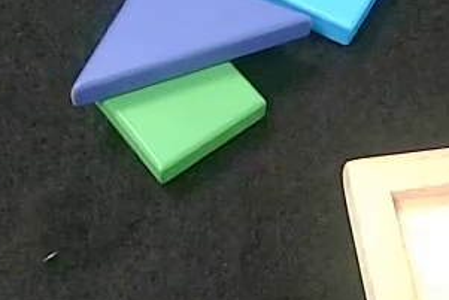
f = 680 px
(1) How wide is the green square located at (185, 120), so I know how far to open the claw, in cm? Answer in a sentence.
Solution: A gripper closing on the green square located at (185, 120) needs an opening of about 2.3 centimeters.
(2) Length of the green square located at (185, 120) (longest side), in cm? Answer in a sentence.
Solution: In the real world, the longest dimension of the green square located at (185, 120) is about 3.5 centimeters.
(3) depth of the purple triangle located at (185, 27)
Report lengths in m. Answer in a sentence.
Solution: The camera is separated from the purple triangle located at (185, 27) by 0.175 meters.
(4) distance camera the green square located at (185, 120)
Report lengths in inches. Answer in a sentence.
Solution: From the viewpoint of this photo, the green square located at (185, 120) is 6.9 inches away.
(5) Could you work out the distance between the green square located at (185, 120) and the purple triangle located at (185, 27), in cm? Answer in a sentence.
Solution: The straight-line distance between the green square located at (185, 120) and the purple triangle located at (185, 27) is 2.4 centimeters.
